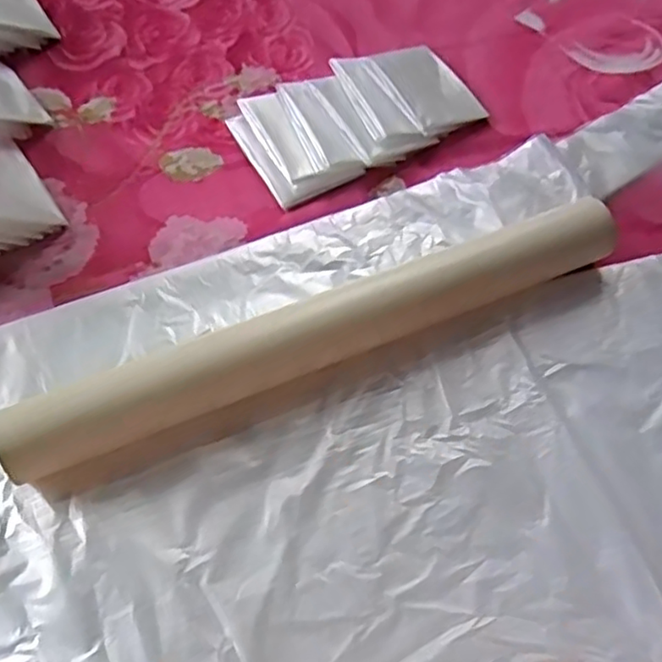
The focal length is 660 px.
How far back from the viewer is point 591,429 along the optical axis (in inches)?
14.36

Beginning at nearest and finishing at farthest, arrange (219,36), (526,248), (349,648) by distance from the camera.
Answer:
(349,648), (526,248), (219,36)

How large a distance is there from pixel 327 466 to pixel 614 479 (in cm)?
15.3

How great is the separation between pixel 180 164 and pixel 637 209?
12.00 inches

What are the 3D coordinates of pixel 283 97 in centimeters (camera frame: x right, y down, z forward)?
(-3.3, -16.1, 45.7)

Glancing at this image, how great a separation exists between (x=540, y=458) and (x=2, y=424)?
0.898 feet

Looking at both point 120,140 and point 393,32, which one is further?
point 393,32

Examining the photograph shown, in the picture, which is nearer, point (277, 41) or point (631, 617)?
point (631, 617)

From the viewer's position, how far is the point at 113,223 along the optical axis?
0.424 meters

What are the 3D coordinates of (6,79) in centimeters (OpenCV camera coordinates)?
(-22.4, -17.3, 45.7)

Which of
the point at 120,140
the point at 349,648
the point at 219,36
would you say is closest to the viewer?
the point at 349,648

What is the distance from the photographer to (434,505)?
0.346m

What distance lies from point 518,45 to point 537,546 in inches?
14.67

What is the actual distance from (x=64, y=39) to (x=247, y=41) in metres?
0.136

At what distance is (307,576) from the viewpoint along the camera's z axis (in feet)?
1.076

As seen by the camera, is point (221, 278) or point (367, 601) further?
point (221, 278)

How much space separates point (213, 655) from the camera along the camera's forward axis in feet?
1.021

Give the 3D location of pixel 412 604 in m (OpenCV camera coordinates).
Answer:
(0.040, 0.134, 0.324)

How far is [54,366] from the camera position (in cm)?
37.3

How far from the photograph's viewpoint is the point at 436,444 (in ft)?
1.183

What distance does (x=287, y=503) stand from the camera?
1.127 ft

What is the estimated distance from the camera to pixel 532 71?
0.496m

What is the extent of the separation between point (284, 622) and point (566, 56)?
0.448 metres
